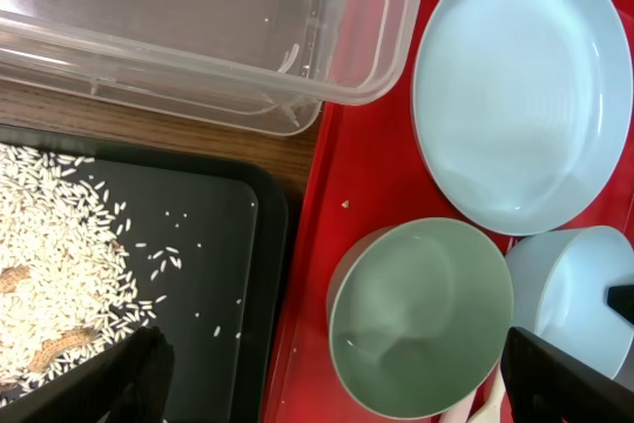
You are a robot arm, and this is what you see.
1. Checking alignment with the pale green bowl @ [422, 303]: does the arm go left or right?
Right.
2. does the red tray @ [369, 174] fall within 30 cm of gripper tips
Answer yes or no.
Yes.
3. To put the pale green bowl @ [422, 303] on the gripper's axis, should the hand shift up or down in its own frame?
Down.
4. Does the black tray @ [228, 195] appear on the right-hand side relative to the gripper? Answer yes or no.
No.
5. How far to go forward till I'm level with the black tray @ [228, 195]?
12.8 cm.
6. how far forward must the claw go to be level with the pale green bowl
14.1 cm.
